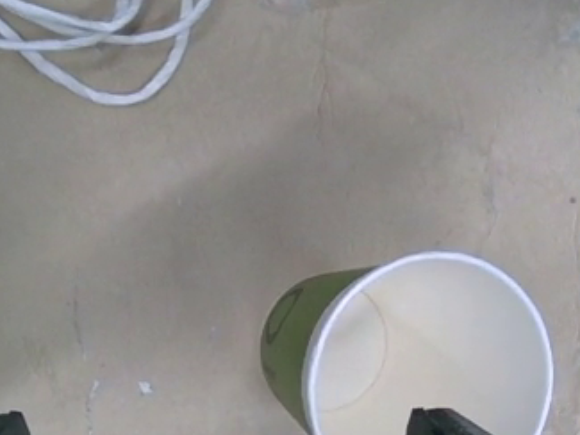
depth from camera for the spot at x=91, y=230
Around 322 millimeters.
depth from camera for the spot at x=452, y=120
Around 376 millimeters.
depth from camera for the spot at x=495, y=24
Around 384 millimeters.
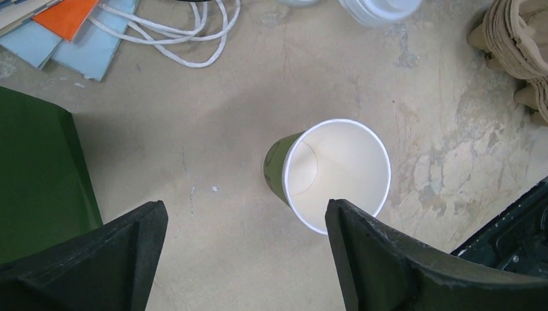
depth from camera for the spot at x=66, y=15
Around 255 millimeters.
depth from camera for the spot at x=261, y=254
Around 340 millimeters.
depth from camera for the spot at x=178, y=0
Around 276 millimeters.
